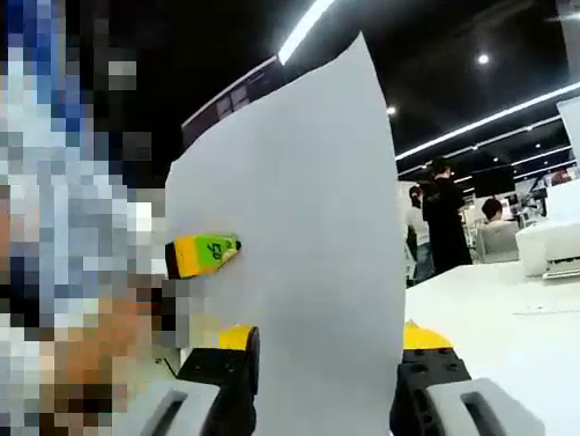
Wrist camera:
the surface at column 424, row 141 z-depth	3.91 metres
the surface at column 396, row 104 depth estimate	3.01 metres
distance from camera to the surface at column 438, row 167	2.11 metres
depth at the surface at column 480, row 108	2.74 metres
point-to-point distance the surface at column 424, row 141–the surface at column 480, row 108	1.33 metres
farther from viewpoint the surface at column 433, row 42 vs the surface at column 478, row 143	the surface at column 478, row 143
